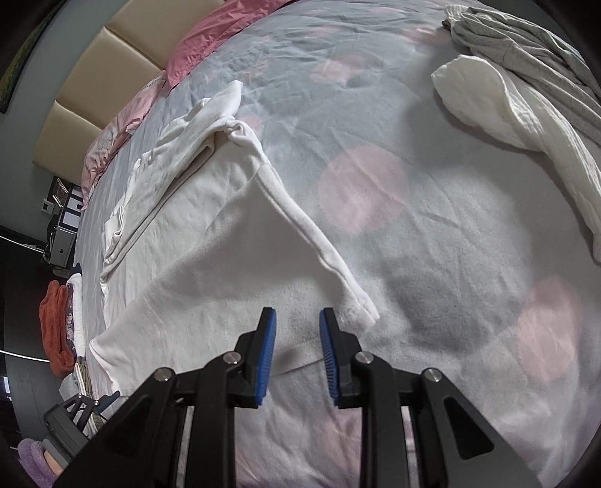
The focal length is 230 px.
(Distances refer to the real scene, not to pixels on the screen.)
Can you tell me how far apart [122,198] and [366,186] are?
54.7 centimetres

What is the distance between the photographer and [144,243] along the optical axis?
30.2cm

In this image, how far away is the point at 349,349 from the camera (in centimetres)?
8.3

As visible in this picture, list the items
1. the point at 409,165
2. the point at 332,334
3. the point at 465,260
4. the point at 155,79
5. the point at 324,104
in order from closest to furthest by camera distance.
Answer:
the point at 332,334, the point at 465,260, the point at 409,165, the point at 324,104, the point at 155,79

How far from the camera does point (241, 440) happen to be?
158 millimetres

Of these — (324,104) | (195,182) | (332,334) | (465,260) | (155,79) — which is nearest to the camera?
(332,334)

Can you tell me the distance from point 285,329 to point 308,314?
0.068ft

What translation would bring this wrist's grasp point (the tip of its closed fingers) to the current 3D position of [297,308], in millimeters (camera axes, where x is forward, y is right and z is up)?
(29, -2, -2)

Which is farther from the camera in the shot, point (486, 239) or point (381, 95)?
point (381, 95)

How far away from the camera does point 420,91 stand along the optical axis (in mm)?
154

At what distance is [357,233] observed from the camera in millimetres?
155

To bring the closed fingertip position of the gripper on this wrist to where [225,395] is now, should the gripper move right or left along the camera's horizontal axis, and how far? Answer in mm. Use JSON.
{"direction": "left", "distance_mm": 23}

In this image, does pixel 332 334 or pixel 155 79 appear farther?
pixel 155 79

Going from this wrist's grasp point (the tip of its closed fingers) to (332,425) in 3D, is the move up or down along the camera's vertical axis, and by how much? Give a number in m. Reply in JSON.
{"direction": "down", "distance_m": 0.086}

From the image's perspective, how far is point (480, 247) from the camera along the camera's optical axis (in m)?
0.11

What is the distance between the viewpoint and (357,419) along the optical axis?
12.2cm

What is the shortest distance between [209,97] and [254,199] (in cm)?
35.8

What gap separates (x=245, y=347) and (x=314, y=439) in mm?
118

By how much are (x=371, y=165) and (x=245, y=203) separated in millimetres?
99

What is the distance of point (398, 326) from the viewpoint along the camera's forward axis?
0.418 ft

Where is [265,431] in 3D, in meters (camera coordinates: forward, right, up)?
(0.151, -0.028, -0.151)

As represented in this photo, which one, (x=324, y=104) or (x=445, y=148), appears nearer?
(x=445, y=148)

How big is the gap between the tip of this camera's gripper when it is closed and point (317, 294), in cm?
2.7

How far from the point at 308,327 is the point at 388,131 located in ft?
0.55

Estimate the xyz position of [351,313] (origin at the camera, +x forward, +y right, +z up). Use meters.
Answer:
(0.134, 0.032, -0.037)

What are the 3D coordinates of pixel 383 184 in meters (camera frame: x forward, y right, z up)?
(0.153, 0.062, 0.049)

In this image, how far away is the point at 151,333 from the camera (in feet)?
0.76
